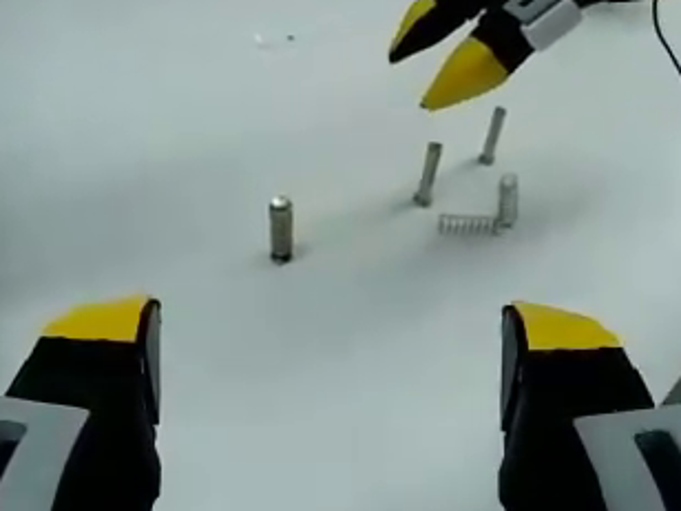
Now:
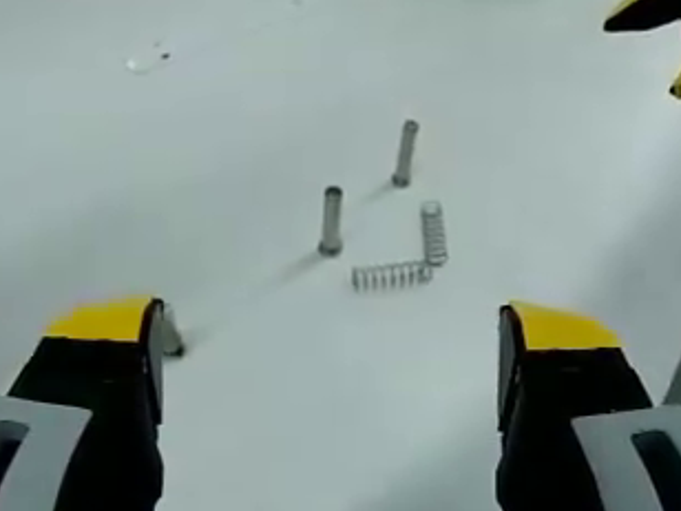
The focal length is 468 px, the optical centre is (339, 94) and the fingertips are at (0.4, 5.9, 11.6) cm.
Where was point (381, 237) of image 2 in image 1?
[464, 200]
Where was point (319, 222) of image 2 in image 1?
[419, 170]
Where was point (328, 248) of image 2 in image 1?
[421, 199]
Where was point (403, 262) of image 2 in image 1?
[485, 215]
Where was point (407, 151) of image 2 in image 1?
[495, 134]
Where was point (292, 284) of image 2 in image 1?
[386, 223]
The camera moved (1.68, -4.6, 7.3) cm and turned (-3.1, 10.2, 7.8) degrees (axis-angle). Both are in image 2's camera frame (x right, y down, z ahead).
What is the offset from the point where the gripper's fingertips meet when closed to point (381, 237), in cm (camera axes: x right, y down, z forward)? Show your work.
Same point in image 1: (464, 200)
Lens distortion: small
With the camera's turn undone = (464, 200) rotated by (3.1, -10.2, -7.8) degrees = (388, 159)
Shift in y = 159 - 237 = -78 px
Pixels from centre = 159 - 94 = 65 px
Depth = (focal length * move down - pixels from centre * move ahead) / shift = (468 * (-4.6) - 65 * 7.3) / (-78) = (-2152.8 - 474.5) / (-78) = -2627.3 / (-78) = 33.7 cm
Right of the camera ≈ 3.1 cm
Down from the camera ≈ 10.7 cm
Offset = (right, down, depth) - fingertips = (3.1, 10.7, 33.7) - (0.4, 5.9, 11.6) = (2.7, 4.8, 22.1) cm
Between the fingers? no
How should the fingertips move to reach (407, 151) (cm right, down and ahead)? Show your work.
Same point in image 1: (495, 134)
Lens distortion: small
With the camera's turn undone = (495, 134) rotated by (3.1, -10.2, -7.8) degrees = (409, 92)
Shift in y = 92 - 151 = -59 px
Pixels from centre = 92 - 94 = -2 px
Depth = (focal length * move down - pixels from centre * move ahead) / shift = (468 * (-4.6) - (-2) * 7.3) / (-59) = (-2152.8 - (-14.6)) / (-59) = -2138.2 / (-59) = 36.2 cm
Right of the camera = (x - centre x) * depth / focal length = (407 - 339) * 36.2 / 468 = 5.3 cm
Down from the camera = (y - centre y) * depth / focal length = (151 - 94) * 36.2 / 468 = 4.4 cm
Offset = (right, down, depth) - fingertips = (5.3, 4.4, 36.2) - (0.4, 5.9, 11.6) = (4.9, -1.5, 24.6) cm
Between the fingers? no
